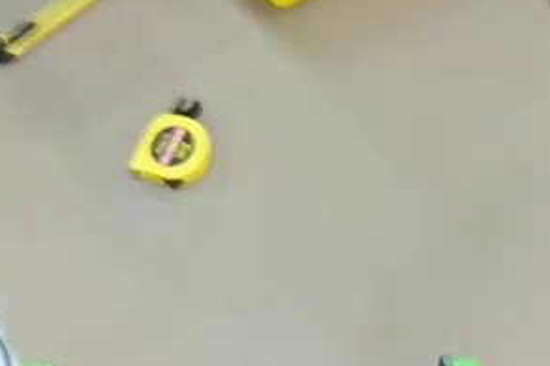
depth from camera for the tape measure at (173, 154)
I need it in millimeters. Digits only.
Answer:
597
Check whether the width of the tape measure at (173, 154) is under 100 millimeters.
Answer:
Yes.
